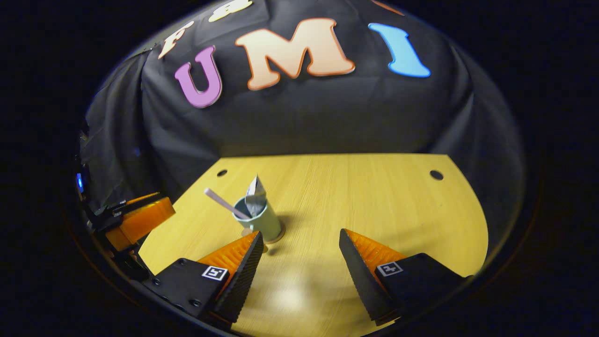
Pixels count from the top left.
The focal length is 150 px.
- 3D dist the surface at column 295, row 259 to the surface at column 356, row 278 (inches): 9
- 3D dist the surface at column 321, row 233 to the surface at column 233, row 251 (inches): 10
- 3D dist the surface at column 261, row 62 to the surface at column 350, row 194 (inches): 22
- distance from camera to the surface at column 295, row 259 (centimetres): 26
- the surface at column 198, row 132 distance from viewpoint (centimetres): 61
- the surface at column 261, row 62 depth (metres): 0.35
